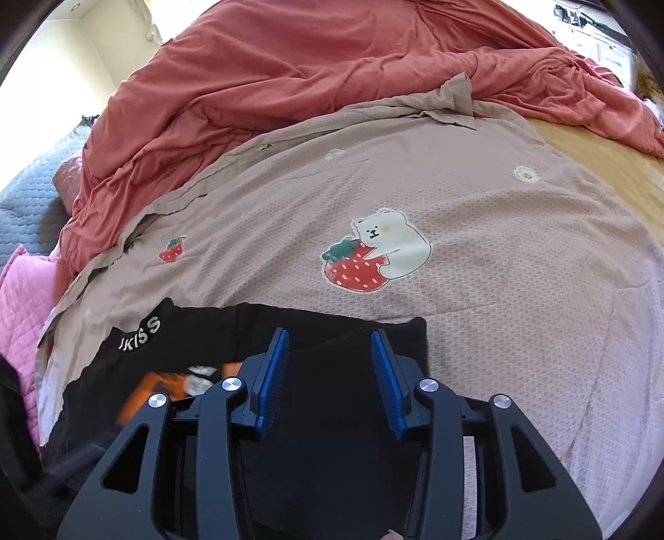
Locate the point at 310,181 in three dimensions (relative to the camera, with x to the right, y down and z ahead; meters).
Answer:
(-0.026, -0.122, 0.324)

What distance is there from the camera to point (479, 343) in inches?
5.74

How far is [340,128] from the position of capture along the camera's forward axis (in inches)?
14.20

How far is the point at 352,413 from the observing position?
140mm

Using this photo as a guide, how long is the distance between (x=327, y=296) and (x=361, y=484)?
0.476 ft

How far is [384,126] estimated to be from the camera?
0.351 m

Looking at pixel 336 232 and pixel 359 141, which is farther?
pixel 359 141

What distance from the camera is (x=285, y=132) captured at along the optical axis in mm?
369

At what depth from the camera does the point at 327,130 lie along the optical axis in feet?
1.184

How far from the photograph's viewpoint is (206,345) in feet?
0.690

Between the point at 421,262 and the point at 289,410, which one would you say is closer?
the point at 289,410

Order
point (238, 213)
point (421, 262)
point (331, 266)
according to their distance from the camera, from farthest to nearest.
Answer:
1. point (238, 213)
2. point (331, 266)
3. point (421, 262)

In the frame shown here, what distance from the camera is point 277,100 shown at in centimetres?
37.1

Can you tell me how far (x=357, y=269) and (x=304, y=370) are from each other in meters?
0.093

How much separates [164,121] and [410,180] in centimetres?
49.7

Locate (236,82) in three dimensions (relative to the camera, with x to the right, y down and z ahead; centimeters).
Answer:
(-18.5, -37.9, 37.6)

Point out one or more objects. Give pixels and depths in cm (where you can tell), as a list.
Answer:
- beige blanket (477, 290): 16.7 cm
- yellow sheet (614, 166)
- red duvet (311, 71): 38.2 cm

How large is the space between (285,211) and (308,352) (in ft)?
0.597
